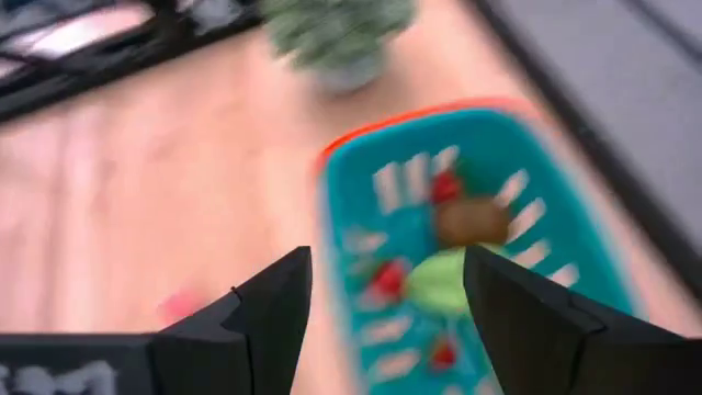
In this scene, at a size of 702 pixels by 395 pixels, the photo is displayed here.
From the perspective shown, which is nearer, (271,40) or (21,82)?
(271,40)

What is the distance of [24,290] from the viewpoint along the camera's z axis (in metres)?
0.368

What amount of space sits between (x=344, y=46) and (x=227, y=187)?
0.185 metres

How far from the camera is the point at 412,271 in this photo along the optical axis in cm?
28.0

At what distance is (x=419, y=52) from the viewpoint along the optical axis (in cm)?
40.3

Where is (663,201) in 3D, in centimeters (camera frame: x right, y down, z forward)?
(25.6, 0.1, 29.1)

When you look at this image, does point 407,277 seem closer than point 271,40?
Yes

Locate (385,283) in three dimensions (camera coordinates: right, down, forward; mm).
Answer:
(28, 69, 294)

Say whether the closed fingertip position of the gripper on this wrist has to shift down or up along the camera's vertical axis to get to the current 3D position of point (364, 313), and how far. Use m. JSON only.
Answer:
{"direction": "down", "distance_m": 0.071}

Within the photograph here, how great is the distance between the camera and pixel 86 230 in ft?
1.266

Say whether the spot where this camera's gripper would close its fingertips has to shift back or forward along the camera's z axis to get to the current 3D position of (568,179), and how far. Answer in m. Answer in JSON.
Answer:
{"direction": "forward", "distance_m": 0.109}

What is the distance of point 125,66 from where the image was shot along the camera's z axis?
46.9 cm

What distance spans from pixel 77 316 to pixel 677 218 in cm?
54.1

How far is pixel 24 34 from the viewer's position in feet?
1.797

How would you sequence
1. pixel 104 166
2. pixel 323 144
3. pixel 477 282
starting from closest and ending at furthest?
pixel 477 282 → pixel 323 144 → pixel 104 166

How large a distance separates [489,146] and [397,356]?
179mm

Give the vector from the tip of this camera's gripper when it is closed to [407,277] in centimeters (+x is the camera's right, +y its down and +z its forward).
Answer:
(3.5, 4.4, 18.1)

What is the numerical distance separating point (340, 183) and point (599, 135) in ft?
0.810

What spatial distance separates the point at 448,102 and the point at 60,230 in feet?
1.461

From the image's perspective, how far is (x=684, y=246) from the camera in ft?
0.894

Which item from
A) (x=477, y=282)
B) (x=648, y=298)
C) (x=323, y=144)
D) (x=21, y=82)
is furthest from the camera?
(x=21, y=82)

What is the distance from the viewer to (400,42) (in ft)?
1.364

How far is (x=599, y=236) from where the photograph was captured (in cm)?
20.3

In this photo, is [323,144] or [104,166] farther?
[104,166]

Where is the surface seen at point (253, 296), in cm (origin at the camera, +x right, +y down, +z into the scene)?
(-2.0, 1.9, 7.1)

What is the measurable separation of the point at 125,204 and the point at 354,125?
26.7 cm

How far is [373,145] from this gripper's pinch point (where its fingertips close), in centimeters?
17.5
